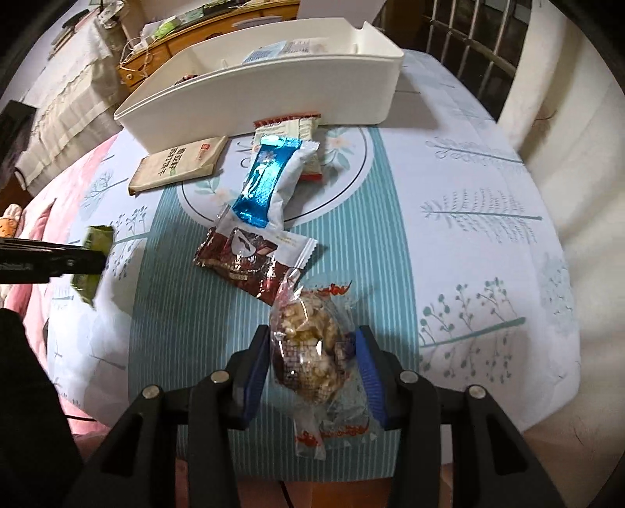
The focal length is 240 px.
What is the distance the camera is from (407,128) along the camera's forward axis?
0.704ft

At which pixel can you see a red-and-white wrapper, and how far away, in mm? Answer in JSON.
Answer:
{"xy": [313, 167], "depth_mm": 186}

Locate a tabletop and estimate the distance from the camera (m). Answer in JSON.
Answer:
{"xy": [449, 242], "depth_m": 0.164}

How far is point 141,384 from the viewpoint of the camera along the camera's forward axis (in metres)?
0.142

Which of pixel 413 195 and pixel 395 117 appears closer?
pixel 413 195

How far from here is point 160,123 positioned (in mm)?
182

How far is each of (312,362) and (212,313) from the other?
94mm

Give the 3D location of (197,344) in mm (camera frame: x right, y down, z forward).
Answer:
(-83, 55, 152)

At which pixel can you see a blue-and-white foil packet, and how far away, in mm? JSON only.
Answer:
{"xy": [269, 184], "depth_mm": 166}

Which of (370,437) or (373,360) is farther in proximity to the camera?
(370,437)

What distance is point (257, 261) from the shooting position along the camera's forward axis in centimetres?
15.7

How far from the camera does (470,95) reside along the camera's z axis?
253 millimetres

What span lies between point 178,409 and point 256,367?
0.115ft

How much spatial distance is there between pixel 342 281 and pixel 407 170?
0.122 metres

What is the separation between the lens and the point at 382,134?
0.211 m

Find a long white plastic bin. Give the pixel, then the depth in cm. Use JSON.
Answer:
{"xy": [273, 90], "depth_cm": 17.0}

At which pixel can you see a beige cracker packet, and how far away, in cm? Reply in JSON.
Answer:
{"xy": [177, 164], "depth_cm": 20.3}

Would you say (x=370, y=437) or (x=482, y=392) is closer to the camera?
(x=482, y=392)

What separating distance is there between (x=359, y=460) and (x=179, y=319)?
164mm

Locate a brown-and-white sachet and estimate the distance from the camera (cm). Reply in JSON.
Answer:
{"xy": [254, 262], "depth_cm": 15.7}

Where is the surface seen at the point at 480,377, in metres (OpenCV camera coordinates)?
(0.119, 0.077, 0.126)

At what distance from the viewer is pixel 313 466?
0.117m

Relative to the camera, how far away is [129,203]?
21.3 centimetres
